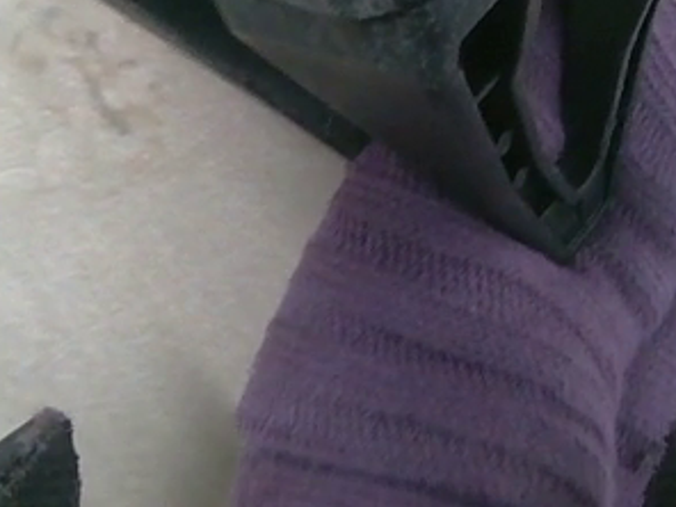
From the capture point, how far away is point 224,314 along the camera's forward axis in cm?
13.8

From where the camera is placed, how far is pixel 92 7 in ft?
0.471

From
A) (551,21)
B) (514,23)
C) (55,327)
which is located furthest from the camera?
(55,327)

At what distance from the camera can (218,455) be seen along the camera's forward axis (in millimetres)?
133

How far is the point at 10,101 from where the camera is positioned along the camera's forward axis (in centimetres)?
13.7

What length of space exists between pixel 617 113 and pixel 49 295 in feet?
0.276

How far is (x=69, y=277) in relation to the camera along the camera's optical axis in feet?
0.438

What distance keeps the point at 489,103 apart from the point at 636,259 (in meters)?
0.051

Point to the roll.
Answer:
(437, 446)

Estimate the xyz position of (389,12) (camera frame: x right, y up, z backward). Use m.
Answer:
(0.003, 0.016, -0.058)

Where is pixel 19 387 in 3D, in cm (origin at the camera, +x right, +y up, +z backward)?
(-4.4, -1.8, -12.9)

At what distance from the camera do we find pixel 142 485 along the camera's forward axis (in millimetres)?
130

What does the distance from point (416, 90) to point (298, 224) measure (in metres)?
0.075

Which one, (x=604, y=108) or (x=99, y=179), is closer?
(x=604, y=108)

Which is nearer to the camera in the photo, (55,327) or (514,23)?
(514,23)

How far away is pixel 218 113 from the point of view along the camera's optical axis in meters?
0.145

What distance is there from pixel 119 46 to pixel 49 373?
52 mm

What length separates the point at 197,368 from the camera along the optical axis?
0.135 meters
